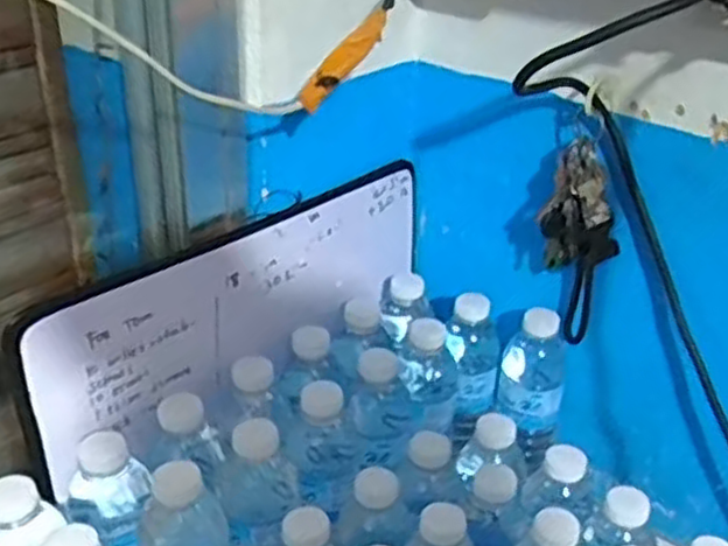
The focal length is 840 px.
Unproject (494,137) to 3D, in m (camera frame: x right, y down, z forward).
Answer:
(0.116, -0.121, 0.741)

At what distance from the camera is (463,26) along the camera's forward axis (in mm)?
713

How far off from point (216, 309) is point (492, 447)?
9.56 inches

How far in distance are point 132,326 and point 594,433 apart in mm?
418

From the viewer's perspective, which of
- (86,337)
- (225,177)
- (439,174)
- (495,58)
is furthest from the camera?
(439,174)

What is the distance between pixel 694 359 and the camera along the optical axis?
2.217 feet

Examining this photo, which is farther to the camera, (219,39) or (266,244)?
(266,244)

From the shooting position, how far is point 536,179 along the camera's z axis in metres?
0.728

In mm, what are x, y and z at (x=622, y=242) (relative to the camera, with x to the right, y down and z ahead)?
(216, -26, 684)

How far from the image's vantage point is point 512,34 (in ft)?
2.289

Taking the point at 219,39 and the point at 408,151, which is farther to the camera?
the point at 408,151

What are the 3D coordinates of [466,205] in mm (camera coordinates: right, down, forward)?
(97, -63, 788)

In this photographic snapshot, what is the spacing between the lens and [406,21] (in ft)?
2.400

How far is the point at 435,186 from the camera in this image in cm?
80.1

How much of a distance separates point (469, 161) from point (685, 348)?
0.253m

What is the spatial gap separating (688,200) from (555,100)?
0.443 ft

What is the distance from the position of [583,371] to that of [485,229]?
0.527 feet

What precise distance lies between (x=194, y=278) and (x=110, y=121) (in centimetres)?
18.0

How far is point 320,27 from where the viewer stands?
0.643 metres

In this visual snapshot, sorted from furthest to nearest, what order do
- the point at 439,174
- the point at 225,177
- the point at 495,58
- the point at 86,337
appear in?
the point at 439,174
the point at 495,58
the point at 225,177
the point at 86,337

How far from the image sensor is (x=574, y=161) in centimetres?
65.5

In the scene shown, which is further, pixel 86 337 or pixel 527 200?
pixel 527 200

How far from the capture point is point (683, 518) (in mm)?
763
